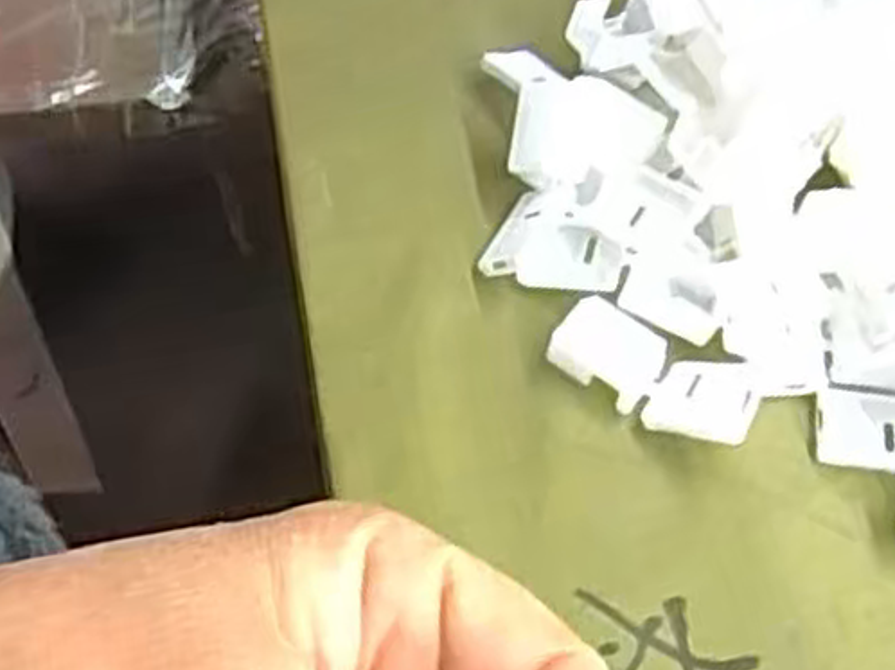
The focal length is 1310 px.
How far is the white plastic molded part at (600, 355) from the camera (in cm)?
32.1
